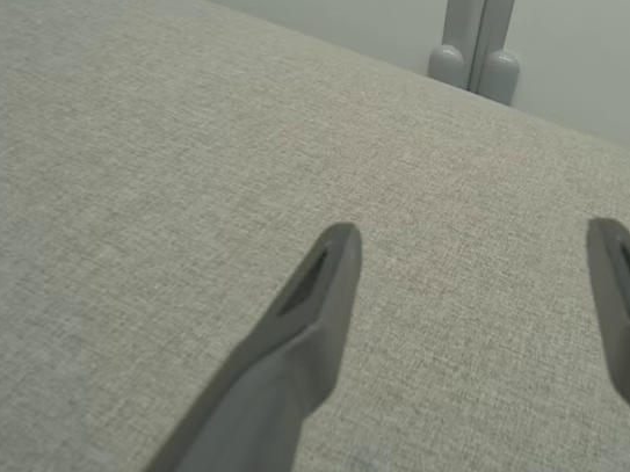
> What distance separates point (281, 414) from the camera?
77 millimetres.
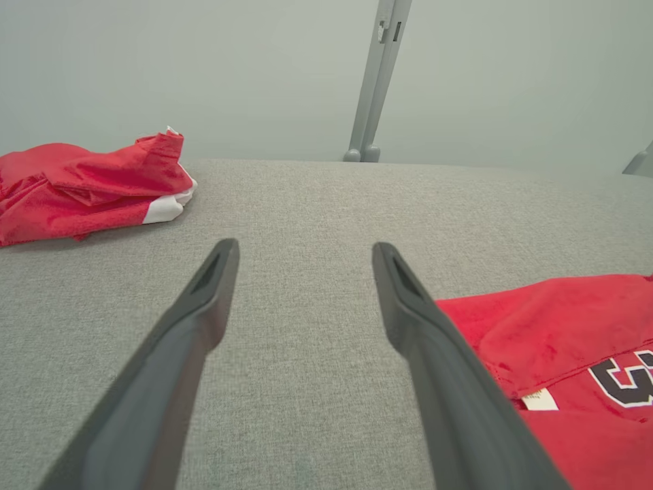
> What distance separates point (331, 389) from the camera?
226 millimetres.
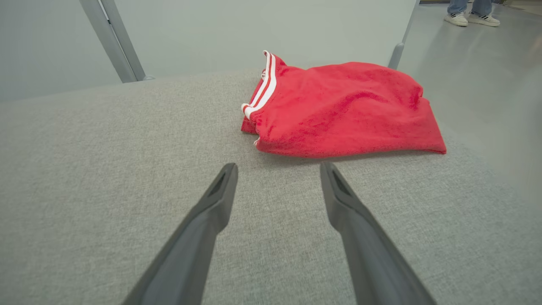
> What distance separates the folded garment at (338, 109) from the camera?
210 millimetres.
